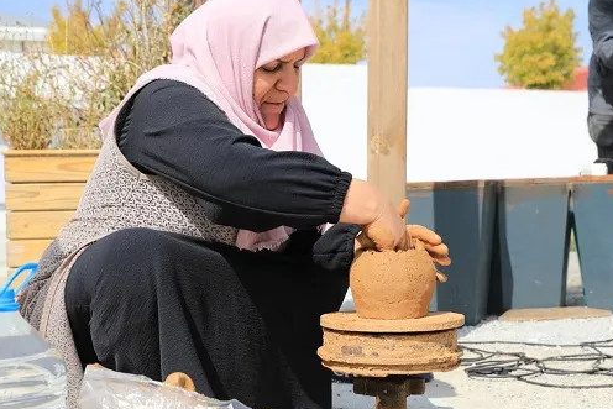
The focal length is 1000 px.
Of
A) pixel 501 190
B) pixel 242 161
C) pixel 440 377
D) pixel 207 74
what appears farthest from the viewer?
pixel 501 190

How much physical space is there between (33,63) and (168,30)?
3.80 feet

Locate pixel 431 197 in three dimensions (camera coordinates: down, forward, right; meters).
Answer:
(-0.04, 6.00, 0.75)

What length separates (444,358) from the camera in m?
2.64

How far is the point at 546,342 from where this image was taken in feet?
18.2

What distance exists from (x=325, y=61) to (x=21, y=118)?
26706 mm

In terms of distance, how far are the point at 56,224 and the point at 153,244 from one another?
319cm

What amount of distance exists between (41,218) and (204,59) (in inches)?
122

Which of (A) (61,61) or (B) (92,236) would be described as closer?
(B) (92,236)

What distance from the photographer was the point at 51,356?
8.46ft

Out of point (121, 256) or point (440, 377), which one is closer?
point (121, 256)

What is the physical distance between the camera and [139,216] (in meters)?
3.01

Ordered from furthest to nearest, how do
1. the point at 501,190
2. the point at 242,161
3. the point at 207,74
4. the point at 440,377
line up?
the point at 501,190 > the point at 440,377 > the point at 207,74 > the point at 242,161

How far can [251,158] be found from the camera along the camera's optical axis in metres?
2.62

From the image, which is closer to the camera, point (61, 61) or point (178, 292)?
point (178, 292)

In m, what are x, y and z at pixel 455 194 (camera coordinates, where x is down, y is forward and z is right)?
(-0.06, 6.10, 0.90)

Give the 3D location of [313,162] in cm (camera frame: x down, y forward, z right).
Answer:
(-11, 262, 2)

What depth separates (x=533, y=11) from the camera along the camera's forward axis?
38487 millimetres

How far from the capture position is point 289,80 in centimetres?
323

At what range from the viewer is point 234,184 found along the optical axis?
2629 millimetres

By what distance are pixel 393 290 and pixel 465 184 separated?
11.7ft

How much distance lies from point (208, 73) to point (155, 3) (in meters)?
3.79

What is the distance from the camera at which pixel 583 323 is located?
20.0ft
